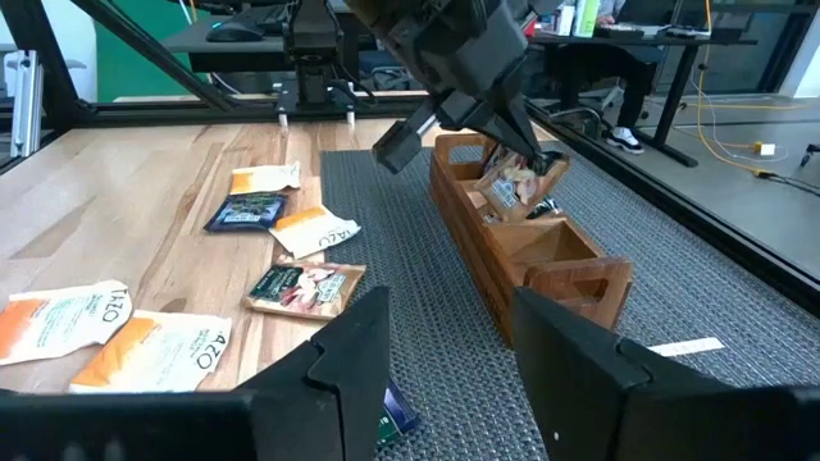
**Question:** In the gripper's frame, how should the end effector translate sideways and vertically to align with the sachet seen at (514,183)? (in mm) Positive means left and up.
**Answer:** (-70, -27)

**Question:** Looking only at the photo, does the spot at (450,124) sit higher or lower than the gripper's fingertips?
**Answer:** higher

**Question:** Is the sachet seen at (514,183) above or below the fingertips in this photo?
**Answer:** above

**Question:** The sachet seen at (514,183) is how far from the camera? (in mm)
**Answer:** 341

